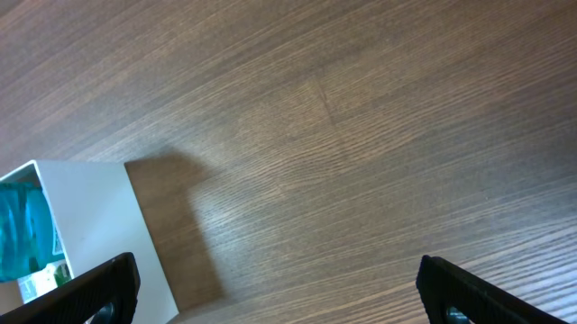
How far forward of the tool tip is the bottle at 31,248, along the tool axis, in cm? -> roughly 10.7 cm
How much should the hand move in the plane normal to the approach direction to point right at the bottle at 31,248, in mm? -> left 203 mm; down 88 mm
